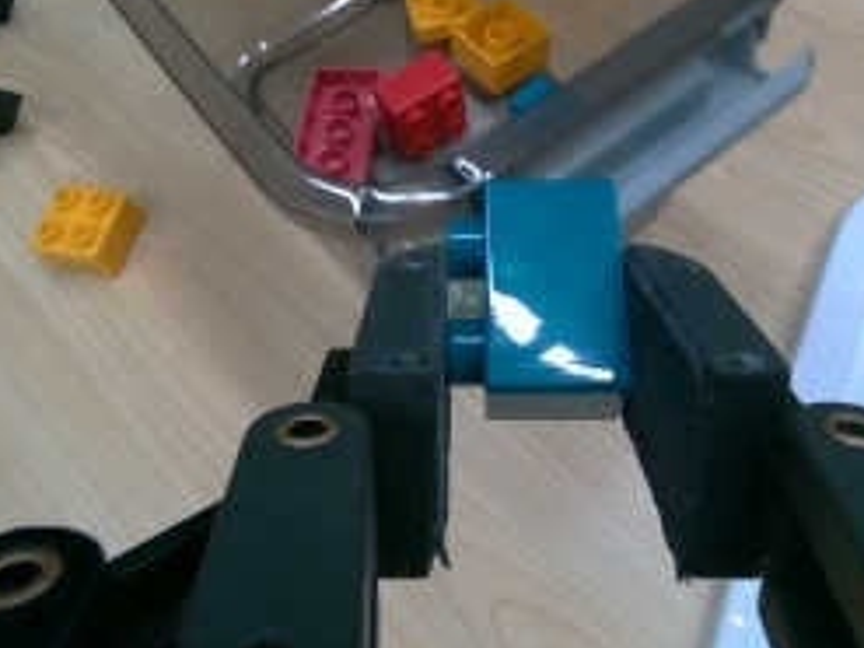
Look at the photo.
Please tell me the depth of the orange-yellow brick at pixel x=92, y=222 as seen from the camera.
30.9 centimetres.
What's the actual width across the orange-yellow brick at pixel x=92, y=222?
3.7 centimetres.
